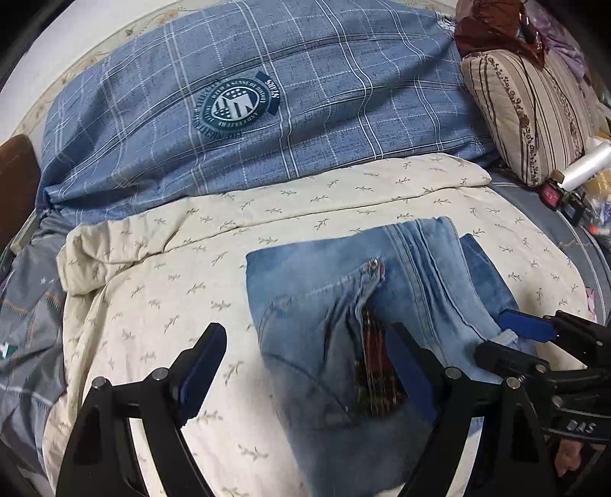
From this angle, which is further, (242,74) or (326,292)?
(242,74)

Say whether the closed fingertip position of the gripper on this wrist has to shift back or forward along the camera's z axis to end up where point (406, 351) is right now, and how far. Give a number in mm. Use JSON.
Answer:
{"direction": "back", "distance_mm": 45}

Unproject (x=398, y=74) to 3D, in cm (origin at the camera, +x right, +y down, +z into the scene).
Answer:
(18.3, -36.6, 31.8)

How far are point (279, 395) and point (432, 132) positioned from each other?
0.509 meters

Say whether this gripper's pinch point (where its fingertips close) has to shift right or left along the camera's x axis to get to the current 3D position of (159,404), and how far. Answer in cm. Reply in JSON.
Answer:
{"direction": "left", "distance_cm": 4.7}

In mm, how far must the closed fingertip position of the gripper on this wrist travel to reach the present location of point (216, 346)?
52

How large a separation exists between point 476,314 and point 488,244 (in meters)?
0.129

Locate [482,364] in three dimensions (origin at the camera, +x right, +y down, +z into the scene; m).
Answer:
(0.115, 0.066, 0.107)

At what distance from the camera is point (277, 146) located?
36.7cm

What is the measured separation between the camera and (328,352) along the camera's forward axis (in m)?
0.150

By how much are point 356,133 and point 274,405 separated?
432 millimetres

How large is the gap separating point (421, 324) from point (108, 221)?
1.703 ft

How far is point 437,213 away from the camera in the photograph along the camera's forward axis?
287 millimetres

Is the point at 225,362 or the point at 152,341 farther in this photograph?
the point at 152,341

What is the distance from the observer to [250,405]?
0.168 m

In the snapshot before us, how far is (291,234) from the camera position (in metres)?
0.306

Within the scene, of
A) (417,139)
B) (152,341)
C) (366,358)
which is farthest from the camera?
(417,139)

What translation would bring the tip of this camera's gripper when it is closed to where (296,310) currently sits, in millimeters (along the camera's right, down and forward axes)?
(-6, 2, 48)

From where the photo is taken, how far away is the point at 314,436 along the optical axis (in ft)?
0.396

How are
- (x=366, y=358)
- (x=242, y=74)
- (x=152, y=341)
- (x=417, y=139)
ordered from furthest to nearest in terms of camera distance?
(x=417, y=139) → (x=242, y=74) → (x=152, y=341) → (x=366, y=358)

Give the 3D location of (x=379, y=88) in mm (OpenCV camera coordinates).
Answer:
(139, -323, 330)

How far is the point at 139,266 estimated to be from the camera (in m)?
0.317

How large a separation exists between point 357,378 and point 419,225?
0.470 ft

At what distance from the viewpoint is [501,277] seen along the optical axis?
0.185 meters

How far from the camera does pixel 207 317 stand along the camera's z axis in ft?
0.767

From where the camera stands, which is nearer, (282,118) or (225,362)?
(225,362)

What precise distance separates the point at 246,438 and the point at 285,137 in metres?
0.416
